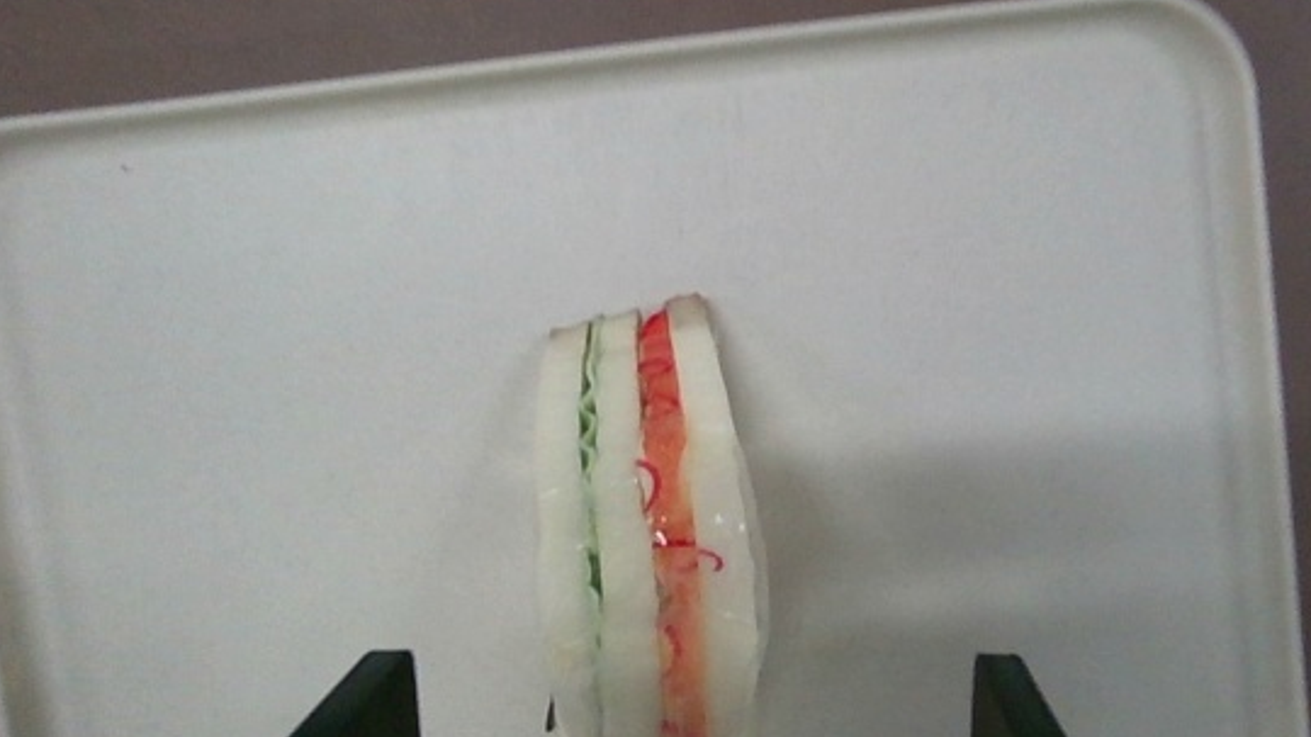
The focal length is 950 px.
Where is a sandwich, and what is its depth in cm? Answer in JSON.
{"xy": [650, 599], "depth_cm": 20.6}
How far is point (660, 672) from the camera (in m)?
0.203
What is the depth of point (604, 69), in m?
0.266
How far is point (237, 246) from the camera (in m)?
0.266
